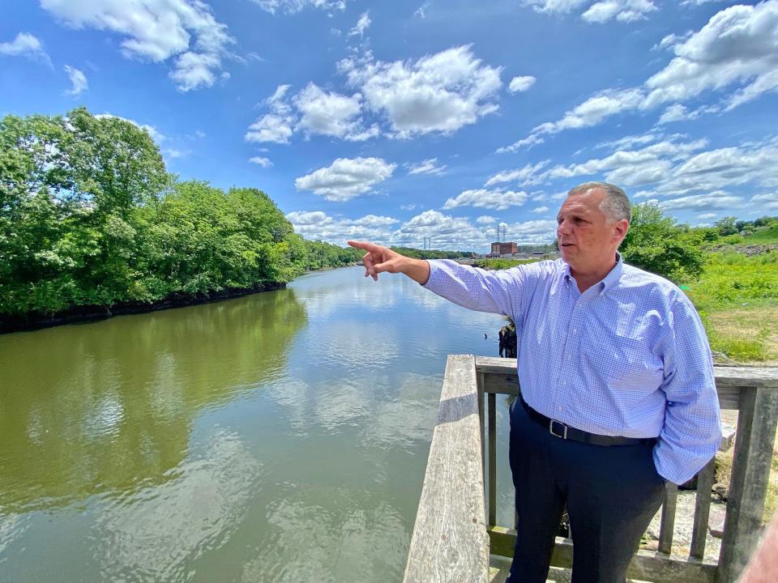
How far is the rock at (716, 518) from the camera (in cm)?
303.9
